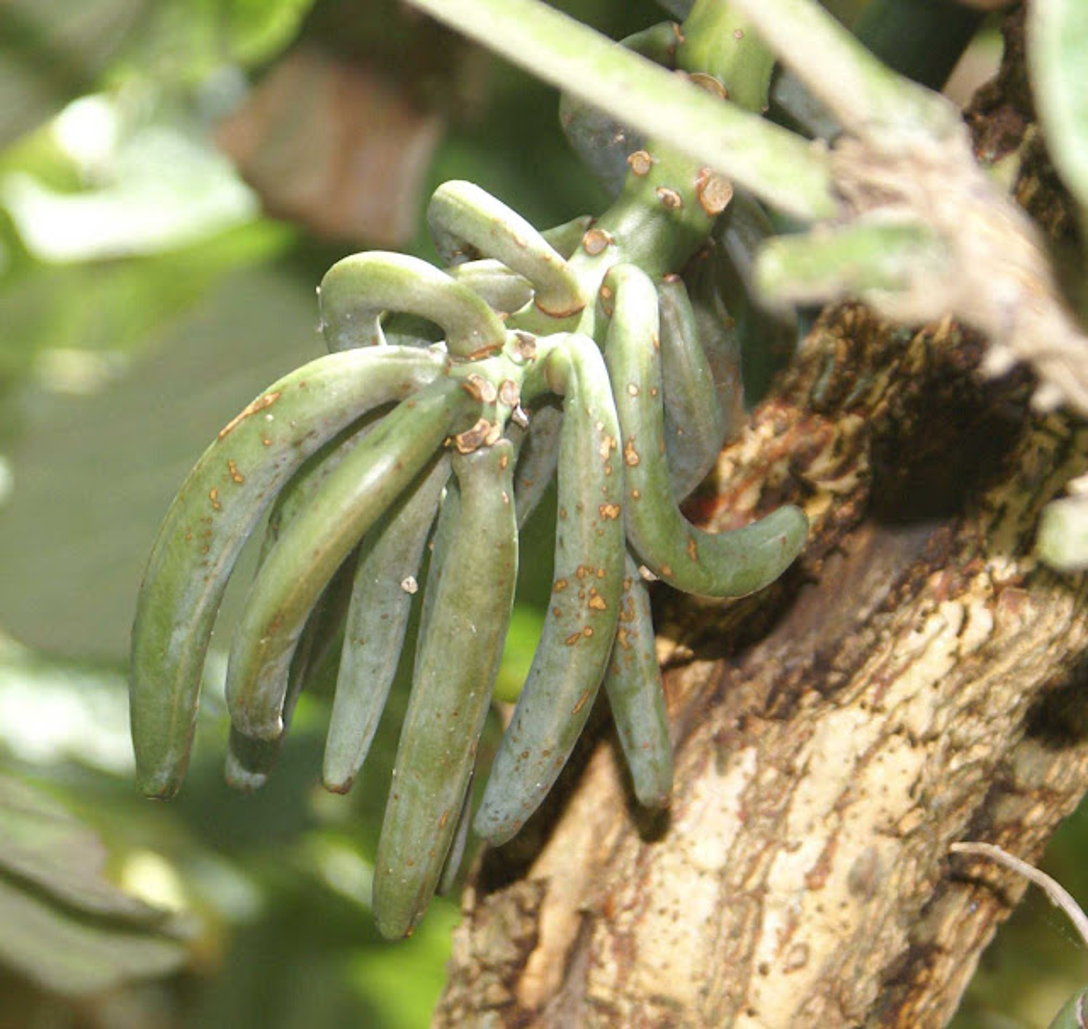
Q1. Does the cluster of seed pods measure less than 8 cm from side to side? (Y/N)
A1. N

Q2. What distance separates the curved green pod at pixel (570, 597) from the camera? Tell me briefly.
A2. Approximately 43.5 cm.

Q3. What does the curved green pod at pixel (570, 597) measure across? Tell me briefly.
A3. I'd say 1.5 cm.

